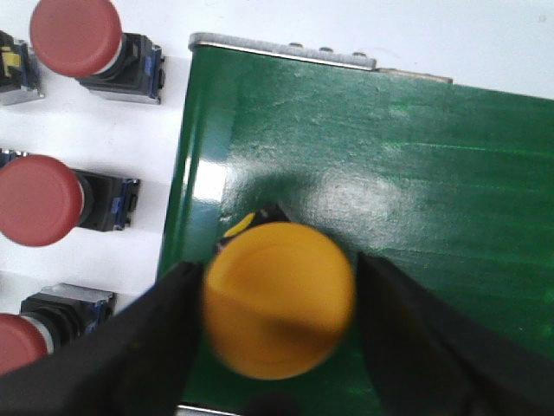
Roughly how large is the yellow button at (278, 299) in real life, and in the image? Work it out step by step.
True size ~ 3.7 cm
Opposite edges: (278, 223), (278, 378)
Apparent size = 378 - 223 = 155 px
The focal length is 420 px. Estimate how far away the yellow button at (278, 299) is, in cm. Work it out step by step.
Depth = focal length * true size / apparent size = 420 * 3.7 / 155 = 10.0 cm
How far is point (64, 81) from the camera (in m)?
0.251
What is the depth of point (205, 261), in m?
0.179
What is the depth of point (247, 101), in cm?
17.9
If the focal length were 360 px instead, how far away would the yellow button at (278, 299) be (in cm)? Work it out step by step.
Depth = focal length * true size / apparent size = 360 * 3.7 / 155 = 8.6 cm
